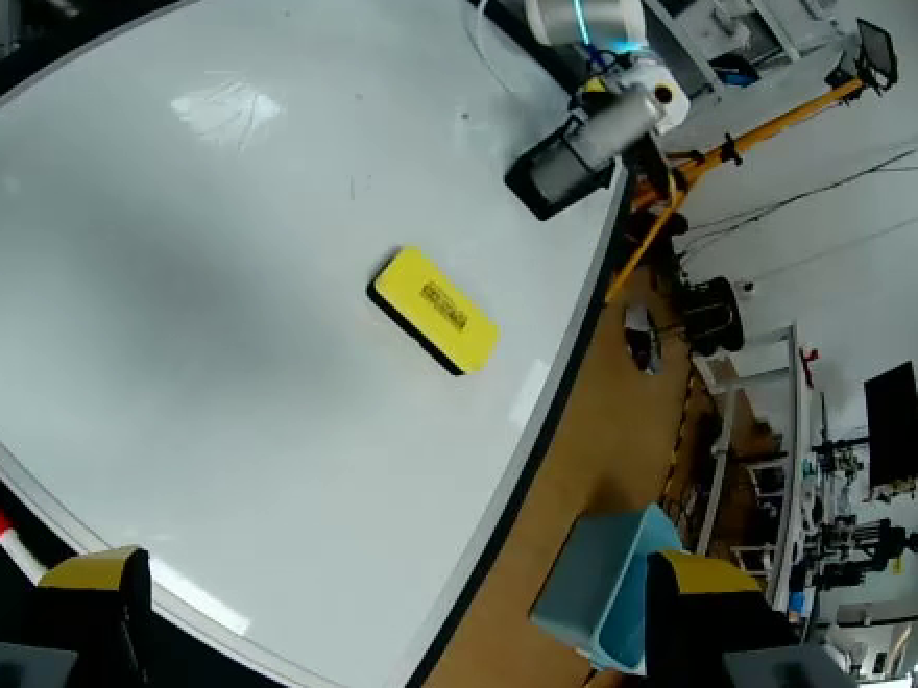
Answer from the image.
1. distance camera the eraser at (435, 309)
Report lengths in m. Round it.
0.34 m.
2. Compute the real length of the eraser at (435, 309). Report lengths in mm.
115 mm.
